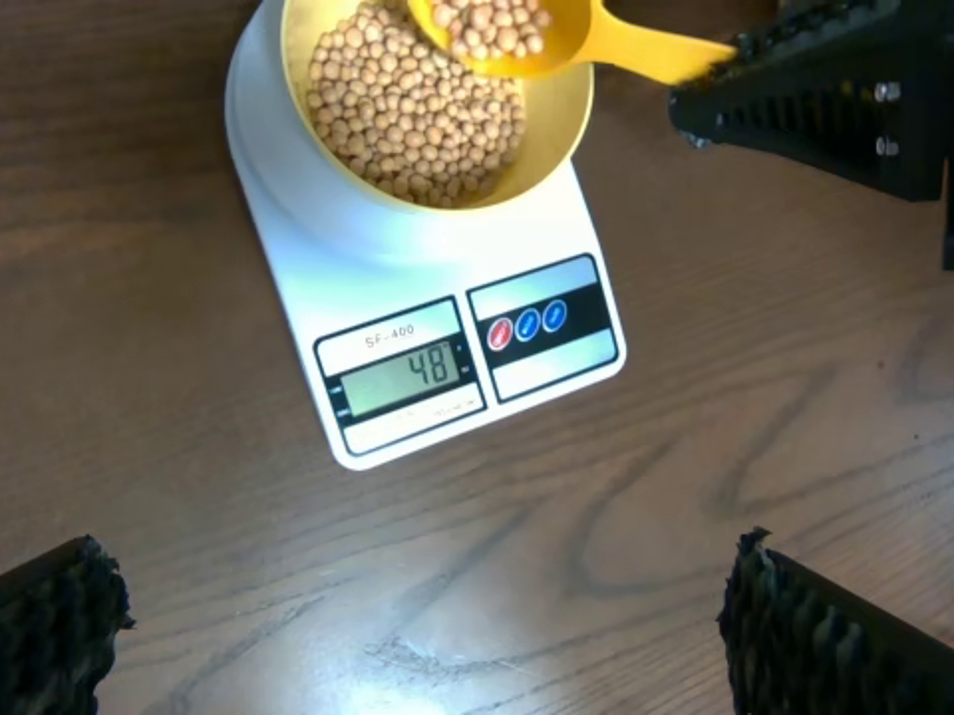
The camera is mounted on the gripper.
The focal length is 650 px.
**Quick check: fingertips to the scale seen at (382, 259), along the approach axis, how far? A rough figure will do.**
19 cm or so.

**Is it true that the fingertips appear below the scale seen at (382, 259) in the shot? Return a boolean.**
True.

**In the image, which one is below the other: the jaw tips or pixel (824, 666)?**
Pixel (824, 666) appears below the jaw tips in the image.

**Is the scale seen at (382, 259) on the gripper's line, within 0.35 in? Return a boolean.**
false

